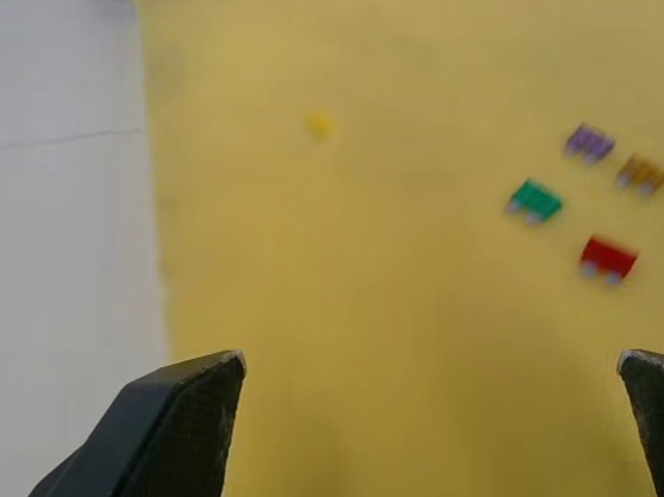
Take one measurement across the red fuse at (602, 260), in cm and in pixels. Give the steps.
Physical span ≈ 1.8 cm
Edges: (583, 252), (629, 271)
Span in the image = √((629 − 583)² + (271 − 252)²) = 50 px
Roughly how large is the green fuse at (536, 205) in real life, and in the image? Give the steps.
Physical span ≈ 1.8 cm
Edges: (514, 194), (554, 214)
Span in the image = √((554 − 514)² + (214 − 194)²) = 45 px
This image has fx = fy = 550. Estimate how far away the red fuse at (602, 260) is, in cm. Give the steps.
Distance from the camera = focal length × physical span / span in the image = 550 × 1.8 / 50 = 19.8 cm
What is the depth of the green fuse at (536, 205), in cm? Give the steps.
Distance from the camera = focal length × physical span / span in the image = 550 × 1.8 / 45 = 22.0 cm
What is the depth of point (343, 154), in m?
0.24
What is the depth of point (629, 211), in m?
0.22
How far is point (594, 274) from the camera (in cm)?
20.1
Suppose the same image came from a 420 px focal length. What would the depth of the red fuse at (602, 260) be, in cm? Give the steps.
Distance from the camera = focal length × physical span / span in the image = 420 × 1.8 / 50 = 15.1 cm
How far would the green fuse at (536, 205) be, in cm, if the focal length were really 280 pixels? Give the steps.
Distance from the camera = focal length × physical span / span in the image = 280 × 1.8 / 45 = 11.2 cm
